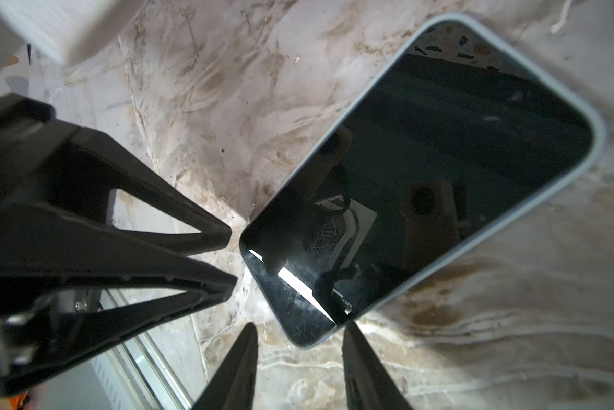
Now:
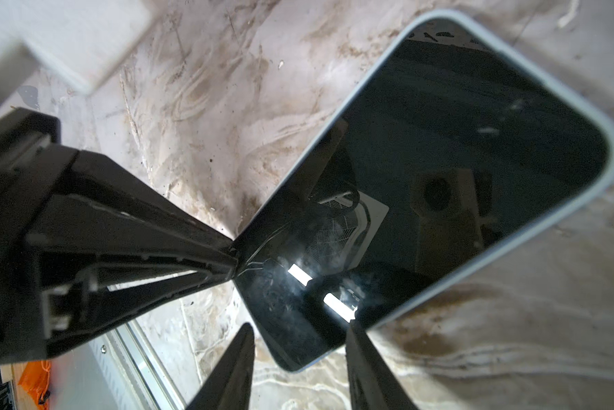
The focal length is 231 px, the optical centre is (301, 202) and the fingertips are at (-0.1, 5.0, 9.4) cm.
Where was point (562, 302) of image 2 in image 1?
[553, 269]
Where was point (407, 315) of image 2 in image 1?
[415, 290]
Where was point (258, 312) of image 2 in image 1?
[272, 293]
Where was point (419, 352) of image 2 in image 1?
[427, 324]
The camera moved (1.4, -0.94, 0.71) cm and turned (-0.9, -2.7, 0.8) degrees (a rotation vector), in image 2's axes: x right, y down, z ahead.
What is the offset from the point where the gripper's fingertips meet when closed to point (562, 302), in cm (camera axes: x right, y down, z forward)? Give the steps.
Same point in image 1: (553, 269)
Lens distortion: small
With the camera's turn undone = (553, 269) rotated by (0.9, 2.7, -0.8) degrees = (578, 265)
Parallax in y = 265 − 302 = -37 px
Pixels from centre = 265 − 202 = 63 px
Depth = (focal length × move down − pixels from centre × move ahead) ÷ parallax = (231 × (-0.94) − 63 × 0.71) ÷ (-37) = (-217.14 − 44.73) ÷ (-37) = -261.87 ÷ (-37) = 7.1 cm
Right of the camera ≈ 8.0 cm
Down from the camera ≈ 2.9 cm
From the fingertips = (right, down, depth) − fingertips = (8.0, 2.9, 7.1) − (-0.1, 5.0, 9.4) = (8.1, -2.1, -2.3) cm
Between the fingers? no
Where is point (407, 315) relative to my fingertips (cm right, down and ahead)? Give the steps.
Same point in image 1: (415, 290)
Lens distortion: small
With the camera's turn undone = (415, 290) rotated by (0.9, 2.7, -0.8) degrees = (429, 286)
Parallax in y = 286 − 315 = -29 px
Pixels from centre = 286 − 202 = 84 px
Depth = (focal length × move down − pixels from centre × move ahead) ÷ parallax = (231 × (-0.94) − 84 × 0.71) ÷ (-29) = (-217.14 − 59.64) ÷ (-29) = -276.78 ÷ (-29) = 9.5 cm
Right of the camera ≈ 4.4 cm
Down from the camera ≈ 4.4 cm
From the fingertips = (right, down, depth) − fingertips = (4.4, 4.4, 9.5) − (-0.1, 5.0, 9.4) = (4.5, -0.6, 0.1) cm
Between the fingers? maybe
